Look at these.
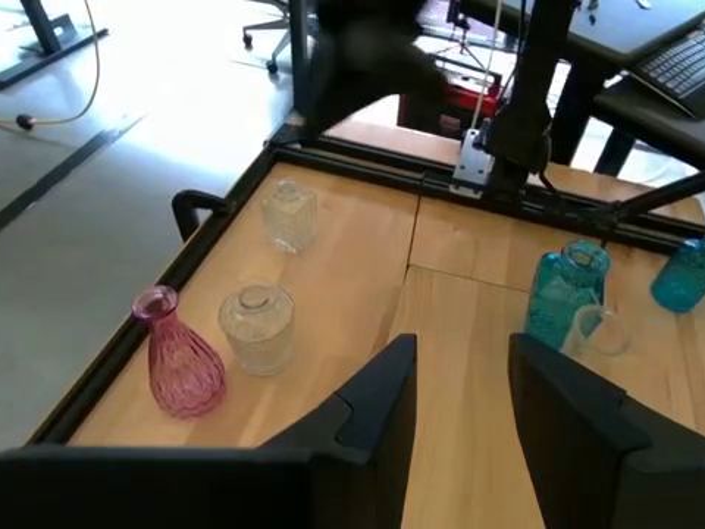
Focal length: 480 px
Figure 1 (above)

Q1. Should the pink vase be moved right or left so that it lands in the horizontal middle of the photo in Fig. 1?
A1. right

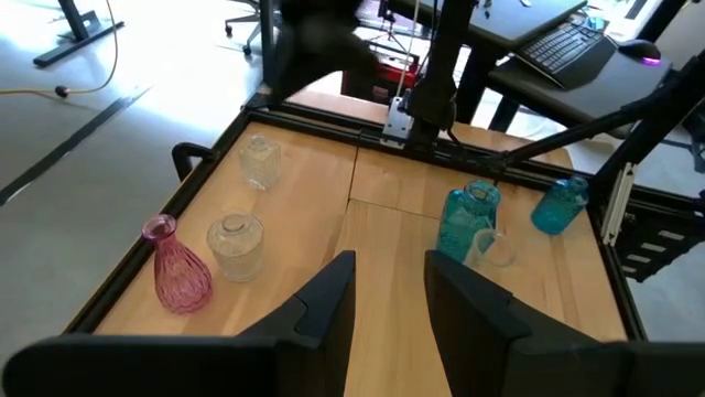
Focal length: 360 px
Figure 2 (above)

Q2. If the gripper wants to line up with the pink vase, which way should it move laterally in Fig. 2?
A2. left

